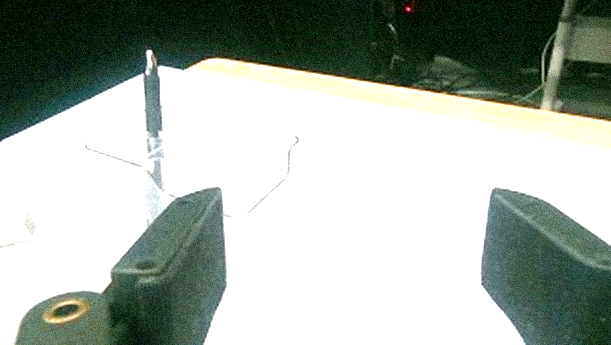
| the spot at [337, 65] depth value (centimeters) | 167.3 |
